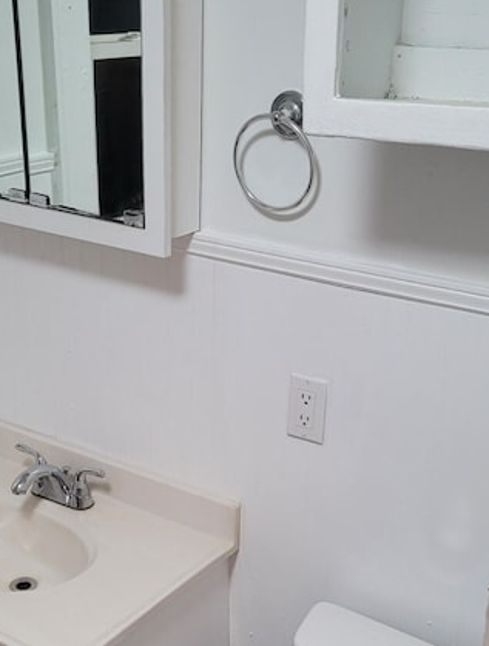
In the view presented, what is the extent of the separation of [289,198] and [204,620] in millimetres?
757

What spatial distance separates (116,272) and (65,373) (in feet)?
0.84

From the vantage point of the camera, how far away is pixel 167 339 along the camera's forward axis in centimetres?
164

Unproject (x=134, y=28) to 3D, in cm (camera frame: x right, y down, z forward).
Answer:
(-16, -42, 142)

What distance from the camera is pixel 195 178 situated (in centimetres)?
152

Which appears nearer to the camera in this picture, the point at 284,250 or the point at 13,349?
the point at 284,250

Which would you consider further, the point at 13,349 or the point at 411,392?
the point at 13,349

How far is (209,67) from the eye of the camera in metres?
1.47

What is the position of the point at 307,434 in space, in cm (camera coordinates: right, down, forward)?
(10, 18, 153)

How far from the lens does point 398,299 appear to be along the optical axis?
4.56 feet

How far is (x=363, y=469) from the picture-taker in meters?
1.49

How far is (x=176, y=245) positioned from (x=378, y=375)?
40 cm

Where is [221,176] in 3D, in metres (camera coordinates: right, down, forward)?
(-0.04, -0.23, 1.51)

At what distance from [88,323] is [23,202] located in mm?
240

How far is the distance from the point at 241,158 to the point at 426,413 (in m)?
0.48

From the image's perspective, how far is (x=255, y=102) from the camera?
1.44 meters

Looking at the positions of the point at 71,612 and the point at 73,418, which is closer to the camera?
the point at 71,612

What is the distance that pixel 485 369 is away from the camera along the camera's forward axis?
1.34m

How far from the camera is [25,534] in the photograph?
1.77m

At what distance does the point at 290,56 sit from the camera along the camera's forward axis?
1390 millimetres

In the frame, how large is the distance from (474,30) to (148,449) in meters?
0.90
